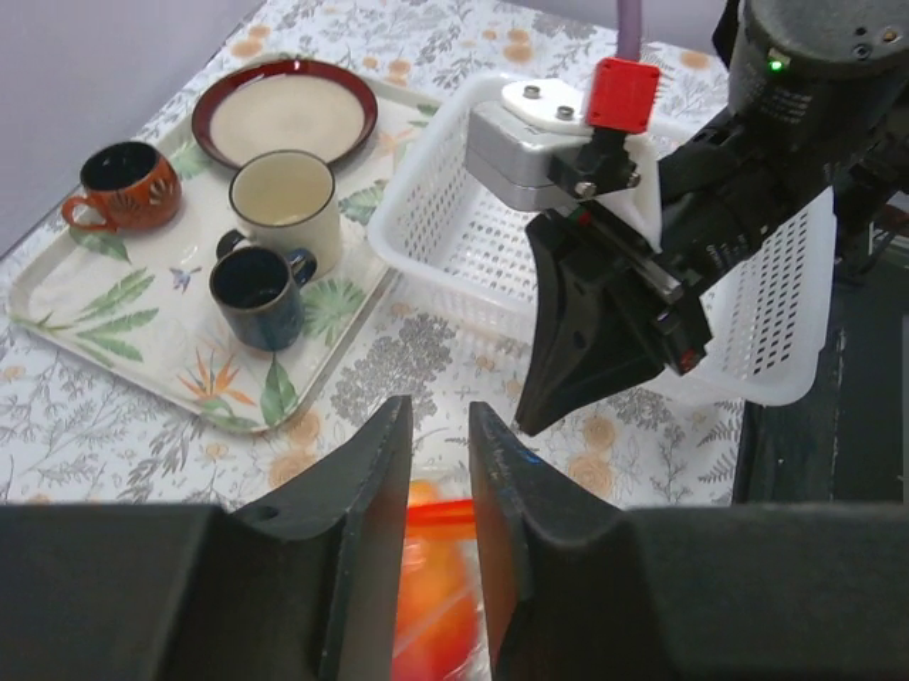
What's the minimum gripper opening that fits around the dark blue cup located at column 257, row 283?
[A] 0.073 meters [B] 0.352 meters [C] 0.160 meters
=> [A] 0.073 meters
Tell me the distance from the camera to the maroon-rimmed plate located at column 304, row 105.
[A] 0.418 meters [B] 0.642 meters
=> [B] 0.642 meters
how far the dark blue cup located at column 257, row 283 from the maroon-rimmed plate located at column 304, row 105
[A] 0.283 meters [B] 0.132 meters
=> [A] 0.283 meters
